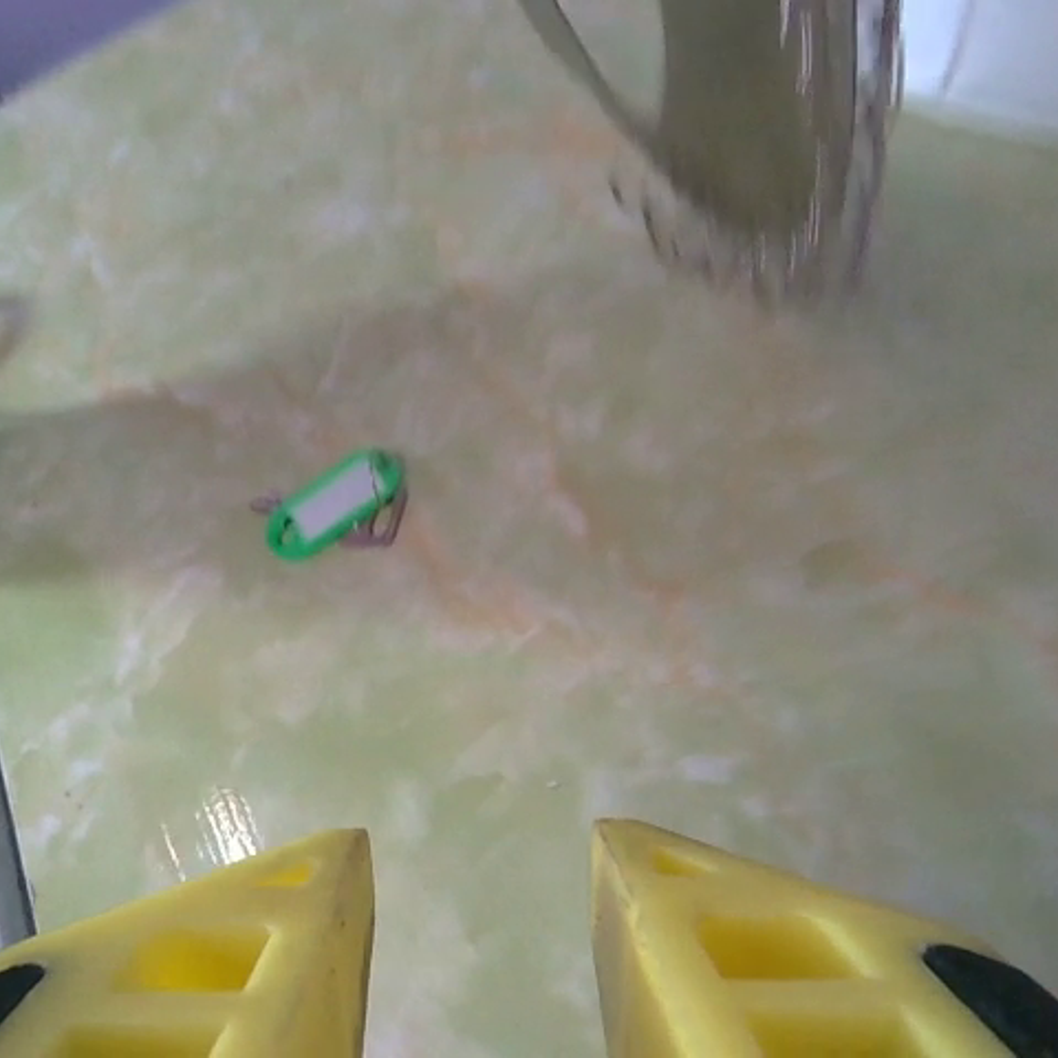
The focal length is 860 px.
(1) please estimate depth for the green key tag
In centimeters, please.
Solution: 27.6 cm.
